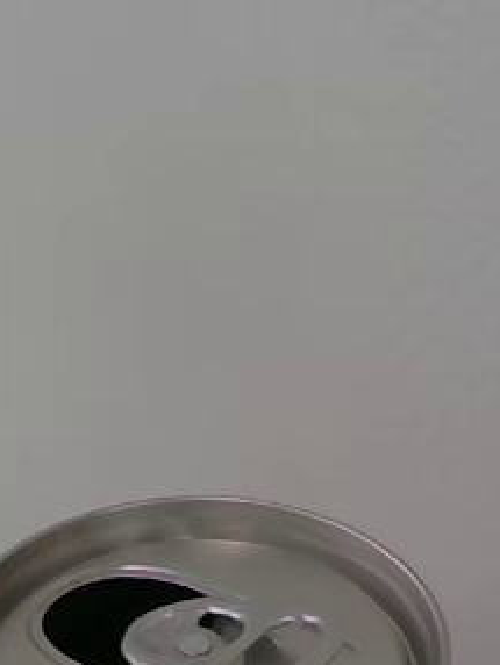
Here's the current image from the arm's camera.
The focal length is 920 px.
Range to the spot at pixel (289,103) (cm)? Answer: 18 cm
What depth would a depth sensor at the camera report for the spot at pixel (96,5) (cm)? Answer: 19 cm
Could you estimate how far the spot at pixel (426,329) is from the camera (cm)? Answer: 18 cm
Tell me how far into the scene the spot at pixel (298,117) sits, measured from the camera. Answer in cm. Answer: 18 cm
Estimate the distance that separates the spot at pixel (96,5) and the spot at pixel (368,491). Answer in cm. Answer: 11 cm
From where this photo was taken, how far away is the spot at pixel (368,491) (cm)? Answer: 19 cm
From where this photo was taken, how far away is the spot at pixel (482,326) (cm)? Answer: 17 cm
